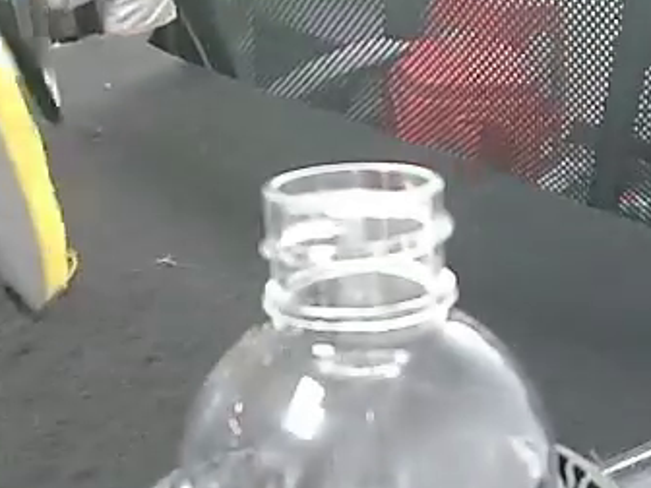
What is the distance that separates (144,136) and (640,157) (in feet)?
0.962

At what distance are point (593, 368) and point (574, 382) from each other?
0.042 feet

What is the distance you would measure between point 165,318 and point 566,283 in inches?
7.20

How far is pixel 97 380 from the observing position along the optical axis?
0.354 metres

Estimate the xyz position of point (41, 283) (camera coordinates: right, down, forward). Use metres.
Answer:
(-0.070, 0.010, 0.228)

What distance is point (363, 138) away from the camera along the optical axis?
535 mm

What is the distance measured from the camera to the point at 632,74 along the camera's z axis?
1.579 feet

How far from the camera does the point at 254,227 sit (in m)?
0.451

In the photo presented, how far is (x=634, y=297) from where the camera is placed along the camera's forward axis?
392 millimetres

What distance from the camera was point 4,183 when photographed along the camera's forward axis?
21.6 centimetres

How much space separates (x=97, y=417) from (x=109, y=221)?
0.145 metres

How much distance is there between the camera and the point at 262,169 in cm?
50.5

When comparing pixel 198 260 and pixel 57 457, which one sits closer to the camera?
pixel 57 457

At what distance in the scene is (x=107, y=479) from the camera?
0.310 meters

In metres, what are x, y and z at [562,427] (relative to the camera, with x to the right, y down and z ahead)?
(0.090, 0.070, 0.323)

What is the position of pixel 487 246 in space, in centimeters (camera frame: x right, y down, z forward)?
(8.1, 0.1, 43.3)

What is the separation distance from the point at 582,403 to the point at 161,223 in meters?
0.231

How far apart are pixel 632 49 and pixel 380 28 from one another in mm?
173

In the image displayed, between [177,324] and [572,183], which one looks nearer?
[177,324]

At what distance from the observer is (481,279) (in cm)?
40.8
